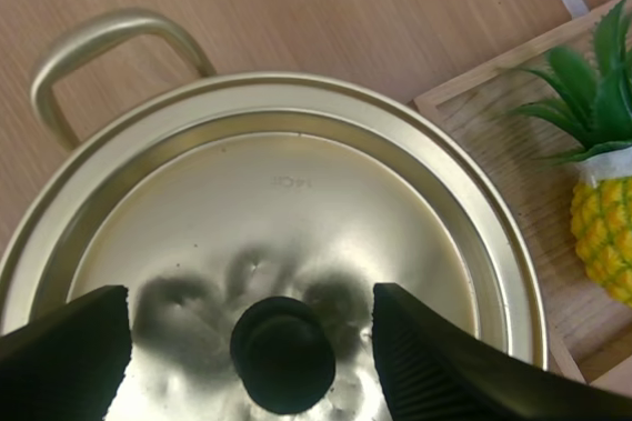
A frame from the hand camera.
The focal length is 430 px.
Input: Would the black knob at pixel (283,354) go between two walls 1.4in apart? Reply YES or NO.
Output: YES
